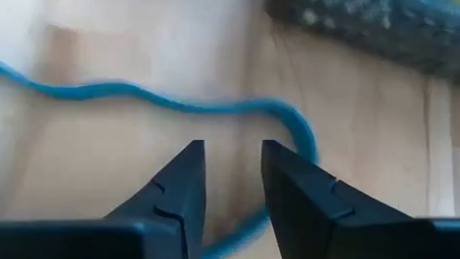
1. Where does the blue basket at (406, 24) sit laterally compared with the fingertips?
52 mm right
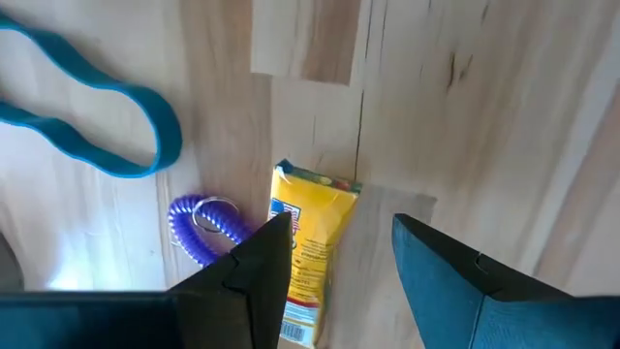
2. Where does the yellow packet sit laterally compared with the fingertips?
8 mm left
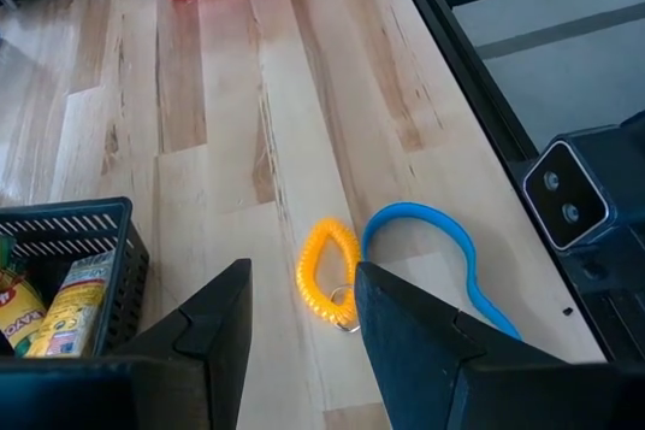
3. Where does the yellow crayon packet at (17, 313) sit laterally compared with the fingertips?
156 mm left
